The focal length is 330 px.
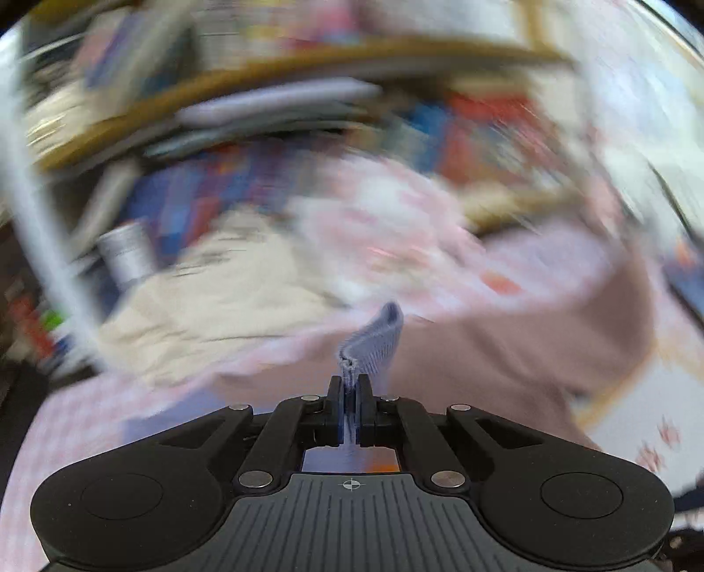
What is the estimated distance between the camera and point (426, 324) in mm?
329

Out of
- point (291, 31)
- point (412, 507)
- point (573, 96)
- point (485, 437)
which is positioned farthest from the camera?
point (573, 96)

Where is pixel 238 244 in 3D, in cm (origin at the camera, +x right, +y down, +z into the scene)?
(-15.6, -8.0, 42.4)

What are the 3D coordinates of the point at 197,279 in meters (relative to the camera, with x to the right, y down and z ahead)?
(-0.204, -0.032, 0.396)

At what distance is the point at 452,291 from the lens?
383mm

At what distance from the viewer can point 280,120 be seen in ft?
1.234

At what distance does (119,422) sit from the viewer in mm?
298

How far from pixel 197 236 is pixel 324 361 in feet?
0.939

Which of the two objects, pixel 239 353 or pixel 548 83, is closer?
pixel 239 353

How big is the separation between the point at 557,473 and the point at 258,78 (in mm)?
474

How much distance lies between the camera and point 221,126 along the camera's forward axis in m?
0.360

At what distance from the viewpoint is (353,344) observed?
168 mm

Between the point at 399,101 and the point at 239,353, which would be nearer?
the point at 239,353

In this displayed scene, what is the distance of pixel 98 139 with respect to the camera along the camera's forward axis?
298 mm

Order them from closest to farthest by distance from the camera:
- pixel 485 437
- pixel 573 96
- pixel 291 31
1. pixel 485 437
2. pixel 291 31
3. pixel 573 96

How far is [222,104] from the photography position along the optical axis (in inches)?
11.83

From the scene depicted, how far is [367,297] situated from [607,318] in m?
0.282

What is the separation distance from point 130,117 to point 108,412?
0.372 m

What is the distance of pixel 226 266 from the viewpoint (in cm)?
40.5

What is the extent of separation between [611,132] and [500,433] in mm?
917

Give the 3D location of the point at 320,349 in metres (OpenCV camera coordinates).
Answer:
(-0.033, 0.046, 0.330)

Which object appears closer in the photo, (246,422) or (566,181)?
(246,422)

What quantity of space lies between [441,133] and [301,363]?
16.60 inches
